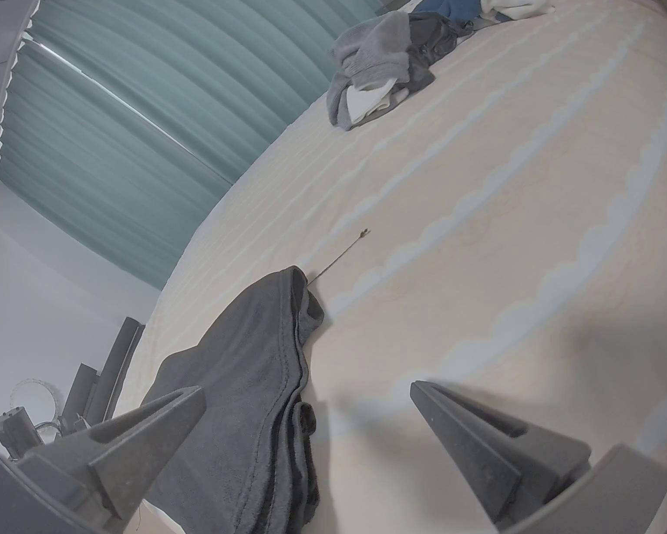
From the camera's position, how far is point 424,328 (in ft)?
0.368

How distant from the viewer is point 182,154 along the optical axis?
1.310 m

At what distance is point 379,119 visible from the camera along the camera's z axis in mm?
302

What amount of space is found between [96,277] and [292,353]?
272.0 centimetres

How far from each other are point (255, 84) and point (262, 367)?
161.4 cm

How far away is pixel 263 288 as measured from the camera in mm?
192

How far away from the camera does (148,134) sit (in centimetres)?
113.5

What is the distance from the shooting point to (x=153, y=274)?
6.425 ft

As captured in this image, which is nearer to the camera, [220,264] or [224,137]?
[220,264]

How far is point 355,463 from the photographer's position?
0.090 m

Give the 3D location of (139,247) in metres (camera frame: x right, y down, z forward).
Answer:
(-1.872, -0.213, 1.716)

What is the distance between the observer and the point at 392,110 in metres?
0.291

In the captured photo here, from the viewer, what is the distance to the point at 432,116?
0.215 meters

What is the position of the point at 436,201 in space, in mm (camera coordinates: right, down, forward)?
(74, -47, 154)

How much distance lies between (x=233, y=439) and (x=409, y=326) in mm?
133

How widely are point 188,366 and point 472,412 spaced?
0.269 metres

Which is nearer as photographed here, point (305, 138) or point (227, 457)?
point (227, 457)

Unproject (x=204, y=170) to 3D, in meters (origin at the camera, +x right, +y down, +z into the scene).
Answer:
(-0.929, -0.727, 1.425)

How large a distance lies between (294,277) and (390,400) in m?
0.114

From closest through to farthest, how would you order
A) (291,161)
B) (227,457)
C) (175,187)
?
(227,457) < (291,161) < (175,187)

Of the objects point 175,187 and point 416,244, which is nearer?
point 416,244

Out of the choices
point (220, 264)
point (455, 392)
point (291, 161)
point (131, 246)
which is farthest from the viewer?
point (131, 246)

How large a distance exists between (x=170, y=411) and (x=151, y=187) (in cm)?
204.2
